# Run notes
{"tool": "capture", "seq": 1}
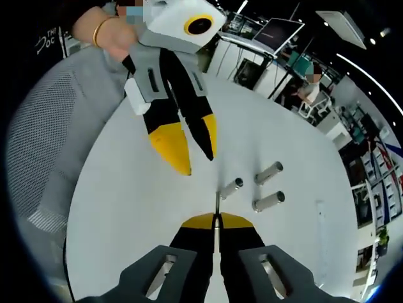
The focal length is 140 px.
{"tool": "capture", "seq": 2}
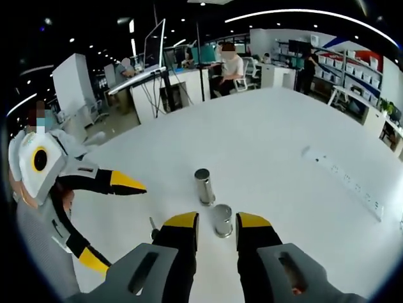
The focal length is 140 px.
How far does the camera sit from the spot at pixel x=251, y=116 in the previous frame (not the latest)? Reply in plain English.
Depth: 38.1 cm.
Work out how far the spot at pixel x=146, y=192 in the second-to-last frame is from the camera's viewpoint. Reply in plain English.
Estimated at 18.9 cm.
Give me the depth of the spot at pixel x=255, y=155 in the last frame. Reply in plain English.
Close to 27.0 cm.
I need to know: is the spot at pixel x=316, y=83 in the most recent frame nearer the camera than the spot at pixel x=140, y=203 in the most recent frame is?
No
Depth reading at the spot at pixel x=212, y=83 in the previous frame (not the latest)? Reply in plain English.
Somewhere near 43.1 cm.
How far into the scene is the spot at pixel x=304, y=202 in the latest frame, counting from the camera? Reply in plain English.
Estimated at 16.6 cm.
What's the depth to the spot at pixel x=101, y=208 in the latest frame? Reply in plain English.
The camera is 20.5 cm from the spot at pixel x=101, y=208 in the latest frame.
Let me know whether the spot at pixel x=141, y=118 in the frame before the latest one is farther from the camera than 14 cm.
Yes
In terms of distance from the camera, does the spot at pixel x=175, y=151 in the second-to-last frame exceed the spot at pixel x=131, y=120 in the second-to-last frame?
No
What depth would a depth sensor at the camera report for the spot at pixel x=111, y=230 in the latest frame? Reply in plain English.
It's roughly 17.0 cm from the lens.
